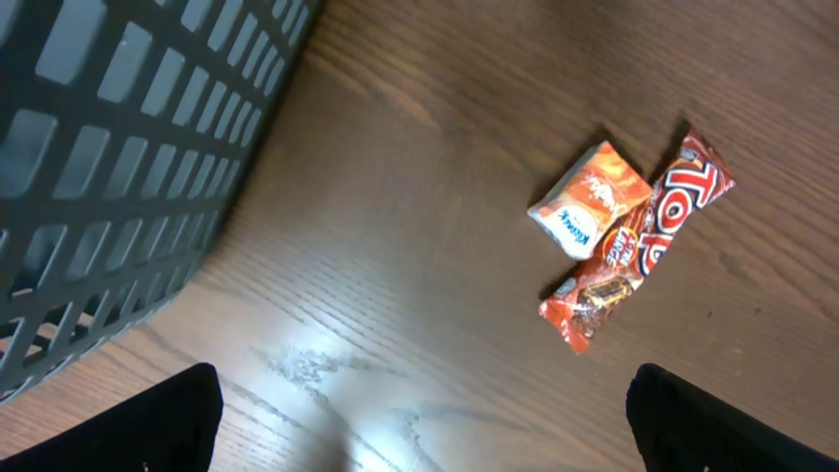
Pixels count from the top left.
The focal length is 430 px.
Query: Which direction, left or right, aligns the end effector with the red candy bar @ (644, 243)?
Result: Right.
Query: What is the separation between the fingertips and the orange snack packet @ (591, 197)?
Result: Roughly 24.3 centimetres.
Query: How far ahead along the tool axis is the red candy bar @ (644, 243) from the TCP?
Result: Roughly 20.3 centimetres.
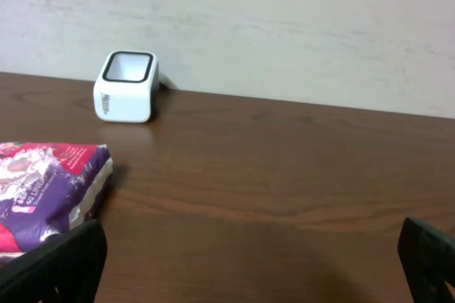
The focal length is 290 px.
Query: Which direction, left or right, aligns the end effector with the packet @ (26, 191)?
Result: Left.
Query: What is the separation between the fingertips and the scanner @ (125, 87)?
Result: Roughly 41.8 centimetres.
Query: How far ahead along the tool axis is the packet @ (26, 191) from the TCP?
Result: Roughly 13.1 centimetres.
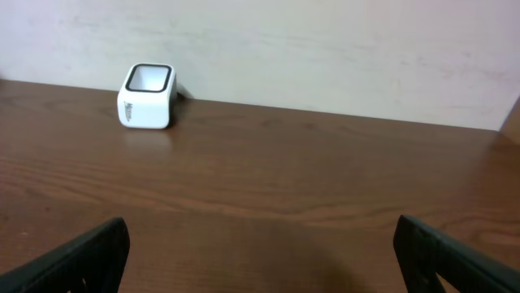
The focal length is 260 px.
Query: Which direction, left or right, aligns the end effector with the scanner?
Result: Left.
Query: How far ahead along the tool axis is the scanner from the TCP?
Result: Roughly 36.9 centimetres.
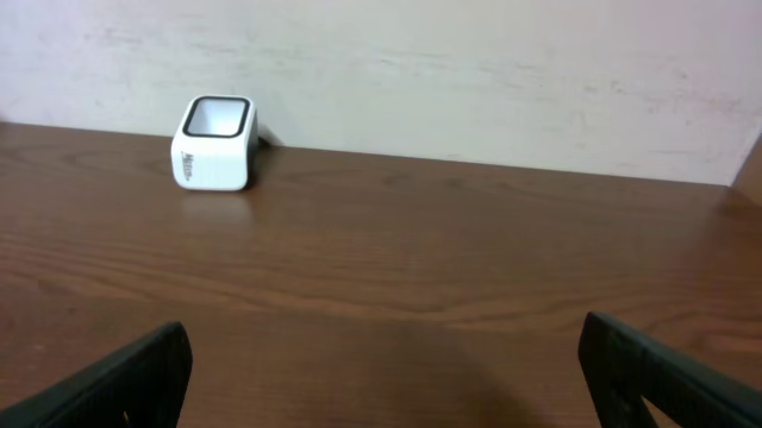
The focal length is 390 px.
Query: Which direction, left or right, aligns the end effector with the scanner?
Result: Left.
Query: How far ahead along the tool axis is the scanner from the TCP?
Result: Roughly 36.8 centimetres.
